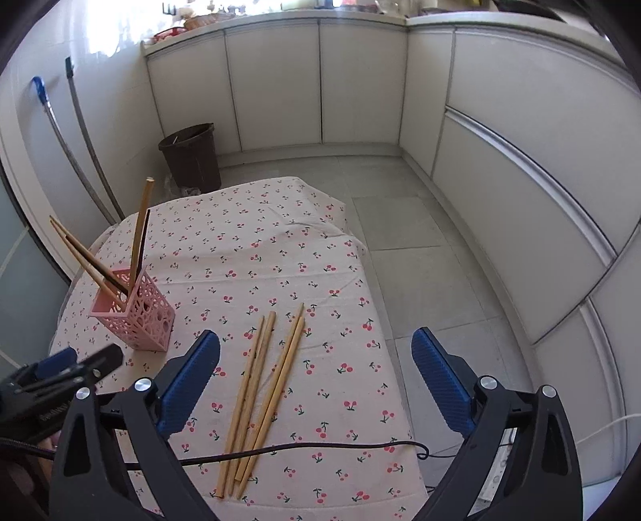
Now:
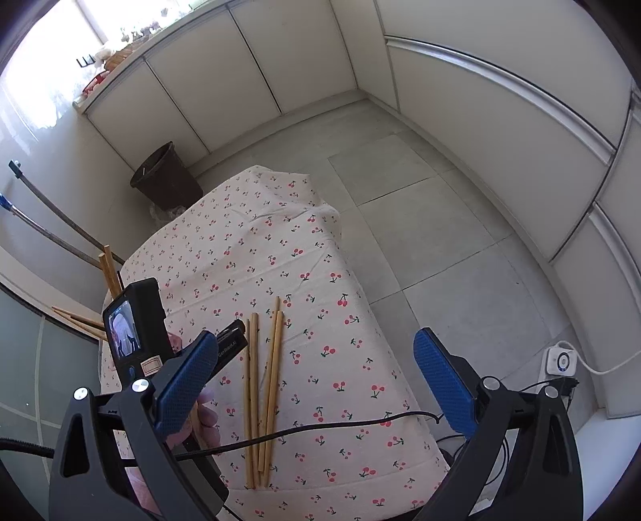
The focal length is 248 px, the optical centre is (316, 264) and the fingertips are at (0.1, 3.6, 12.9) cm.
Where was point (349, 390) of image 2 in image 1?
[359, 410]
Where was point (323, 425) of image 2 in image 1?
[325, 444]
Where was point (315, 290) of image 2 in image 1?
[342, 308]
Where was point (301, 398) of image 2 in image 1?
[306, 409]
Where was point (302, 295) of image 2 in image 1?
[327, 309]
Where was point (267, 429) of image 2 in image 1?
[258, 436]
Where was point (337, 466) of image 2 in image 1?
[330, 487]
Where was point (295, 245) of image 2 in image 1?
[329, 262]
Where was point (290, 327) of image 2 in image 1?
[309, 336]
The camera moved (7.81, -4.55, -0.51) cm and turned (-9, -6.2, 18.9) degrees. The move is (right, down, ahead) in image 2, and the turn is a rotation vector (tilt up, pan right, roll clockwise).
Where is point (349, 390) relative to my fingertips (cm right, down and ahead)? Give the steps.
Match in image 1: (359, 410)
Lens distortion: too large to triangulate
Depth by eye ≈ 24.8 cm
Right of the camera ≈ 3.7 cm
Down from the camera ≈ 13.9 cm
Offset = (right, down, depth) - fingertips = (3.7, 13.9, 24.8) - (0.1, 3.6, 12.9) = (3.6, 10.3, 11.9) cm
Would the fingertips close on that exact spot? no
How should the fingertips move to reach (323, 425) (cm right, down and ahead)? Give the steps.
Match in image 1: (325, 444)
Lens distortion: too large to triangulate
Depth by eye ≈ 23.4 cm
Right of the camera ≈ 0.8 cm
Down from the camera ≈ 18.0 cm
Offset = (right, down, depth) - fingertips = (0.8, 18.0, 23.4) - (0.1, 3.6, 12.9) = (0.7, 14.4, 10.5) cm
Would the fingertips close on that exact spot? no
